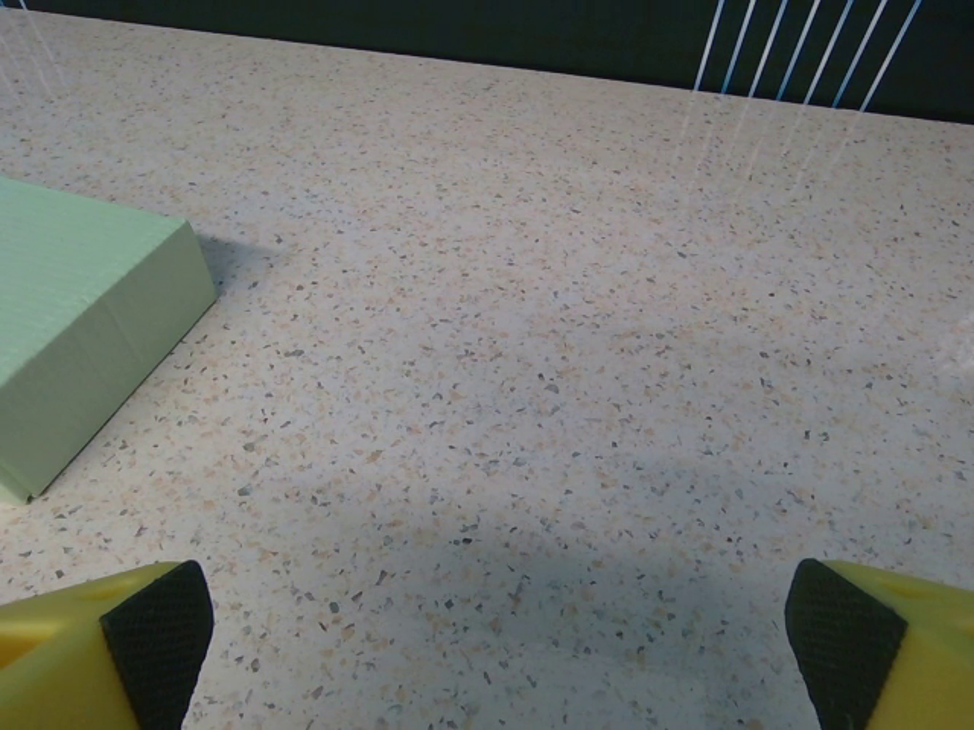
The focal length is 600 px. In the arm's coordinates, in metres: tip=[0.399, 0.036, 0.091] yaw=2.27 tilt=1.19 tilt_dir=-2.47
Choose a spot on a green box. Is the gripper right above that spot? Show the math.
Green box: at (76, 327)
Where the gripper would land: (480, 716)
Error right in the picture ~ -0.132 m
Error up in the picture ~ 0.103 m
Picture right, in the arm's axes = (cos(yaw), sin(yaw)) = (cos(2.27), sin(2.27)) = (-0.644, 0.765)
Picture up, in the arm's axes = (-sin(yaw), cos(yaw)) = (-0.765, -0.644)
Move = error right * picture right + error up * picture up = -0.132 * (-0.644, 0.765) + 0.103 * (-0.765, -0.644) = (0.006, -0.167) m
New position = tip + move = (0.399, 0.036) + (0.006, -0.167) = (0.405, -0.131) m
Distance to move = sqrt(0.006**2 + (-0.167)**2) = 0.167 m
Lined up (within 0.02 m)? 0.167 >= 0.02, so no
